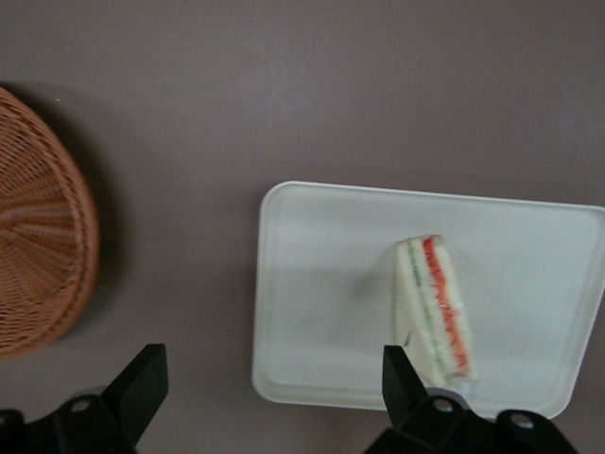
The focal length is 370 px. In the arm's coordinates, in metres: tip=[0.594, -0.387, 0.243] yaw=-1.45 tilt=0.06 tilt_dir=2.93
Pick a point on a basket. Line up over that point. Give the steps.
Basket: pixel (49, 226)
Going straight down, the gripper lands at: (296, 231)
Offset right in the picture ≈ -0.259 m
Offset up in the picture ≈ 0.010 m
Picture right, in the arm's axes = (cos(yaw), sin(yaw)) = (cos(-1.45), sin(-1.45)) = (0.121, -0.993)
Picture up, in the arm's axes = (-sin(yaw), cos(yaw)) = (0.993, 0.121)
Move = offset right · picture right + offset up · picture up = -0.259 · (0.121, -0.993) + 0.010 · (0.993, 0.121) = (-0.021, 0.258) m
New position = tip + move = (0.594, -0.387) + (-0.021, 0.258) = (0.573, -0.129) m
Distance to move = √((-0.021)² + 0.258²) = 0.259 m
Lined up before the move (within 0.02 m)? 0.259 ≥ 0.02, so no
